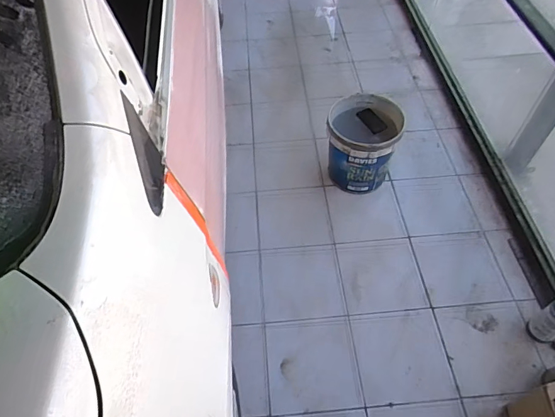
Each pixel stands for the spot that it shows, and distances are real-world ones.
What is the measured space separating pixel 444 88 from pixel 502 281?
4.096 feet

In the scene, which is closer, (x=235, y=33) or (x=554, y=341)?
(x=554, y=341)

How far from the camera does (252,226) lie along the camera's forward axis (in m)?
1.742

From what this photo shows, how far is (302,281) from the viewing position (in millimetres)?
1556

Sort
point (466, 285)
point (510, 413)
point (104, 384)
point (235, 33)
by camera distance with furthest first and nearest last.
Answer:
point (235, 33)
point (466, 285)
point (510, 413)
point (104, 384)

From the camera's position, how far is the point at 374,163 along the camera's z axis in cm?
165.5

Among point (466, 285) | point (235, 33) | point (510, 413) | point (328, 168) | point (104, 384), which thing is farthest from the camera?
point (235, 33)

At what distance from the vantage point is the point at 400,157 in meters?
2.093

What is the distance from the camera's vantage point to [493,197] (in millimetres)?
1783

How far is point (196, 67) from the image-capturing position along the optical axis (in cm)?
108.8

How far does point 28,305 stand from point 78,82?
0.940 feet

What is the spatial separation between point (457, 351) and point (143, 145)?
1.264 meters

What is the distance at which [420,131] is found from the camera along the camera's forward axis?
2.126 m

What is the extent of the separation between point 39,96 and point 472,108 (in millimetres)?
2176

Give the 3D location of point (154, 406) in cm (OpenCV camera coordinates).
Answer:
(-16.1, 25.9, 52.8)

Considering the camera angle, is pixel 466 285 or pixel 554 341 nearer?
pixel 554 341

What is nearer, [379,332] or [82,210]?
[82,210]

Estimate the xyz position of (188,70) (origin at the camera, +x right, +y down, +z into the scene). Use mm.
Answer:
(-239, -370, 1083)

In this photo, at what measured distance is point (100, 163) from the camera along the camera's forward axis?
1.734 ft

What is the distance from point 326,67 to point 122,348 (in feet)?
7.688

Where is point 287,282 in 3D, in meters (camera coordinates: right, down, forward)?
(0.040, 0.284, 1.554)

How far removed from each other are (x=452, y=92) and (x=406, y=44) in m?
0.532

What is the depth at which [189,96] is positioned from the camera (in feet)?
3.488
